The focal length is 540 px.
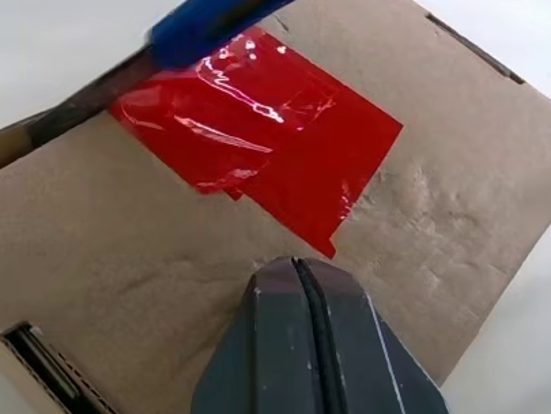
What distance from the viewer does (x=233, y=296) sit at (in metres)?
0.098

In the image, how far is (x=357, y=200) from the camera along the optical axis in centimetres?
12.2

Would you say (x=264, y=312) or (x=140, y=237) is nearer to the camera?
(x=264, y=312)

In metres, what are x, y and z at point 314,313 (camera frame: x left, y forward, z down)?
(-0.005, 0.074, 0.015)

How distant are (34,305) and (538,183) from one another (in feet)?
0.381

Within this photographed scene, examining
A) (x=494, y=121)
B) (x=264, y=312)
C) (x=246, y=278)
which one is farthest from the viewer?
(x=494, y=121)

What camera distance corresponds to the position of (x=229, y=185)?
116 millimetres

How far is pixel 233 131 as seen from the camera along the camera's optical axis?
12.4cm

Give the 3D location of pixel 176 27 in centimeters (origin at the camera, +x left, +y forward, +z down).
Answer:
(1.9, 10.5, -3.5)

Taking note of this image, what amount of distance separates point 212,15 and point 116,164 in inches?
1.40

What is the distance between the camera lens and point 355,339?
68 millimetres

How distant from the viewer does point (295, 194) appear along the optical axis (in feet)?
0.387

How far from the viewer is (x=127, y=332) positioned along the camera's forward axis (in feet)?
0.305

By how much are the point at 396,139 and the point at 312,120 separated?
22mm

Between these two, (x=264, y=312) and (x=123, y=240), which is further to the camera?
(x=123, y=240)

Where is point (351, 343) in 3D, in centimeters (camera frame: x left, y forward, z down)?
(-0.9, 6.7, 1.7)

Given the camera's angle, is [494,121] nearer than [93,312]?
No

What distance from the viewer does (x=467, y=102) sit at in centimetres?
14.6

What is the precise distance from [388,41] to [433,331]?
84mm

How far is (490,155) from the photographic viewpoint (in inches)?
5.38

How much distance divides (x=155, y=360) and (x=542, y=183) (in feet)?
0.331

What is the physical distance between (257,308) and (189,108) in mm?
62

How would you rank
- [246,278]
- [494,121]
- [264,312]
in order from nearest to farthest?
[264,312], [246,278], [494,121]
